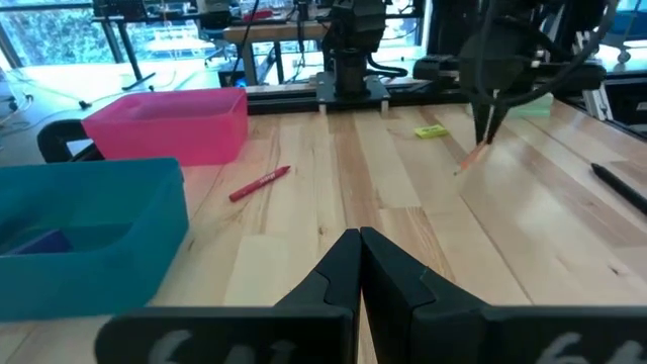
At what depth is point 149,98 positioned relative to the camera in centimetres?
49.8

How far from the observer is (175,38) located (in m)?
3.437

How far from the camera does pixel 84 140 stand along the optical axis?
0.461 m

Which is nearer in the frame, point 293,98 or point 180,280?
point 180,280

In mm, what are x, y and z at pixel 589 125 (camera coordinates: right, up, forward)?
(386, 87, 476)

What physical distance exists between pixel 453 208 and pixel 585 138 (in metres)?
0.271

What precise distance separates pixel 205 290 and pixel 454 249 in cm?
20.4

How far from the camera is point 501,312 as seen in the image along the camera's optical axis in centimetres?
3.5

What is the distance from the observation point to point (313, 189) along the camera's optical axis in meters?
0.364

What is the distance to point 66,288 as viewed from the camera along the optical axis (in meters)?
0.212

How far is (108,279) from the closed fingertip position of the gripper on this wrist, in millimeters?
187

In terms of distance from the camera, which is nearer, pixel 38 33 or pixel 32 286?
pixel 32 286

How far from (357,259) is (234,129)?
37.8 centimetres

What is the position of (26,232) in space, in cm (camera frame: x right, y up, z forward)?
(-29.1, -4.5, 31.4)

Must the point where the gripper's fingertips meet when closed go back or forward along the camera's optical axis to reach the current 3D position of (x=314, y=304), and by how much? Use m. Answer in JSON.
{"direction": "back", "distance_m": 0.051}

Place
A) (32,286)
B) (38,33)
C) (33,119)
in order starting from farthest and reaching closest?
(38,33) > (33,119) > (32,286)

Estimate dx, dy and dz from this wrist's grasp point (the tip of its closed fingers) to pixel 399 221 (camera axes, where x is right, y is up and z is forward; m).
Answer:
(0.059, -0.015, 0.199)

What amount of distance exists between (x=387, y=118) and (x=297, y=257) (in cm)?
33.0

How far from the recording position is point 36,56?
3527 millimetres

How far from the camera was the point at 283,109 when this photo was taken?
575 mm

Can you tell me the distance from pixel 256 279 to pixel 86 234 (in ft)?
0.618

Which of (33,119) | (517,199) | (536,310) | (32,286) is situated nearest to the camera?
(536,310)

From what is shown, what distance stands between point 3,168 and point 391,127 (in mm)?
446

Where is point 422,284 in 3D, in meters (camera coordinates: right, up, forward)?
(0.019, -0.020, 0.066)

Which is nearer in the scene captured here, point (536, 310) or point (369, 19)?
point (536, 310)

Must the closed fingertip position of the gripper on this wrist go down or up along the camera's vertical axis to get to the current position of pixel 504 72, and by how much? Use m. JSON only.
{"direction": "up", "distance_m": 0.119}

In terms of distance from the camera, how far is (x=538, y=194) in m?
0.337
